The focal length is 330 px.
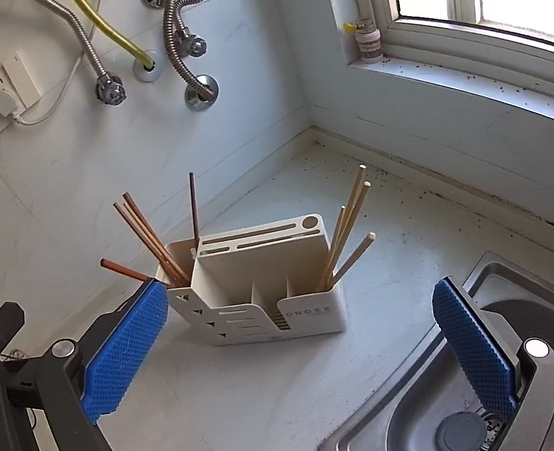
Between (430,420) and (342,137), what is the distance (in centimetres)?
57.4

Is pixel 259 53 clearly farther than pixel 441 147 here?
Yes

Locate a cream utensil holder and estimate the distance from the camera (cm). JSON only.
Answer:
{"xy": [259, 295], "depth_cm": 42.9}

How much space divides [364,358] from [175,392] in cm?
29.1

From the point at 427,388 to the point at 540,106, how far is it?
399 mm

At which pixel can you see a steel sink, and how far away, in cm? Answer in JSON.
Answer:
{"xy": [452, 413], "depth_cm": 33.8}

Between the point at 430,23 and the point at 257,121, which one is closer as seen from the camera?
the point at 430,23

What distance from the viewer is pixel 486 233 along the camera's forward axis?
1.501ft

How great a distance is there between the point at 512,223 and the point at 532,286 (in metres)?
0.114

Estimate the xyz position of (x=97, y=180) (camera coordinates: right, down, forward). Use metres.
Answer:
(-0.316, -0.070, 0.512)

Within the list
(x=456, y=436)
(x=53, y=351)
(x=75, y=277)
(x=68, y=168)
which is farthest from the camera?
(x=75, y=277)

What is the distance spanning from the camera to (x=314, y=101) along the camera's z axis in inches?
26.89

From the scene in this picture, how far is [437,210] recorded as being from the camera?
52.3cm

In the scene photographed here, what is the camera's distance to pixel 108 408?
71mm

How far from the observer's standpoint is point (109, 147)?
1.637 ft

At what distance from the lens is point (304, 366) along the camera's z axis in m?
0.427

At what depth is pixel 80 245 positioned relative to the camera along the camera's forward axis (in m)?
0.542

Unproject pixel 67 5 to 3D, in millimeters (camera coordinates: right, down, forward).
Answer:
(-318, -306, 328)

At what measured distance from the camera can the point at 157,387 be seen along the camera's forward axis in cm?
46.5
